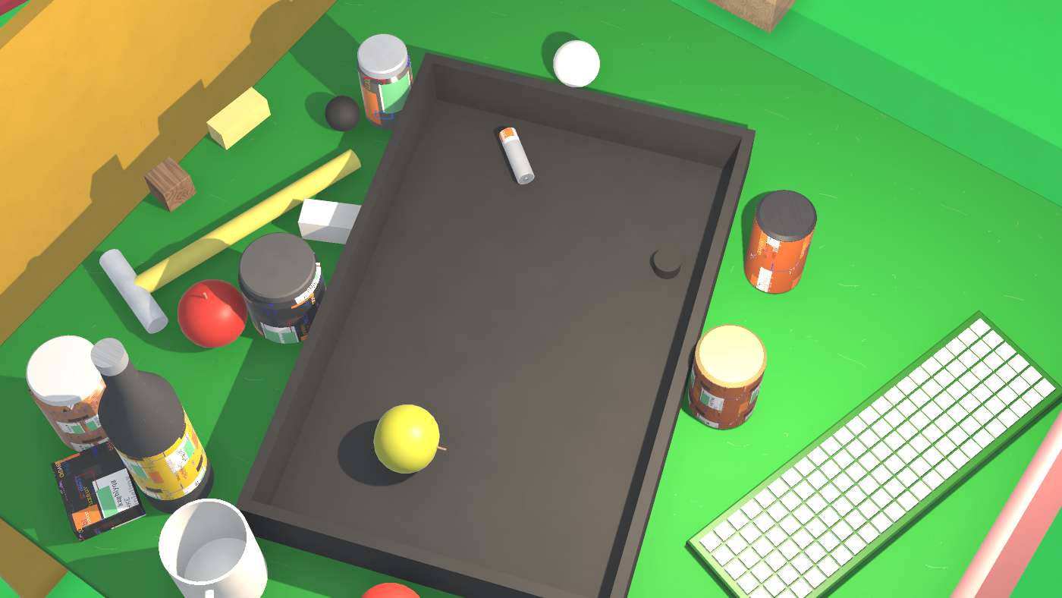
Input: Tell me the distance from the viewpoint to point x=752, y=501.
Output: 5.3 feet
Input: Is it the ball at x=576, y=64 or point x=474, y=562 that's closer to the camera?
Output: Point x=474, y=562
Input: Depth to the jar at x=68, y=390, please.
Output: 5.1 feet
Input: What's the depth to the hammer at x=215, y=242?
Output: 5.8 feet
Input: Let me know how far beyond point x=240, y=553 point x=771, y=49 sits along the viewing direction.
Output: 4.0 feet
